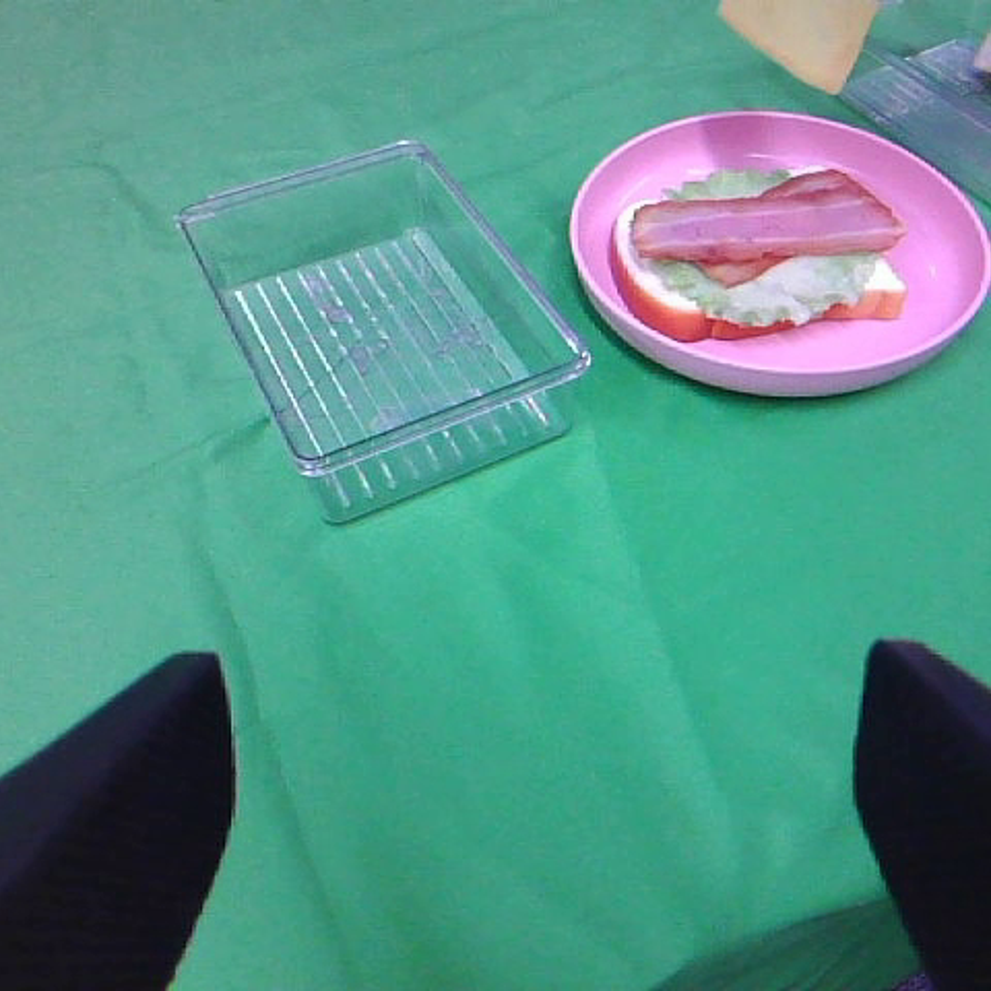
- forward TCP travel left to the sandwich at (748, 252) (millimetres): 404
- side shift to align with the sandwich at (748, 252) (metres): 0.108 to the right
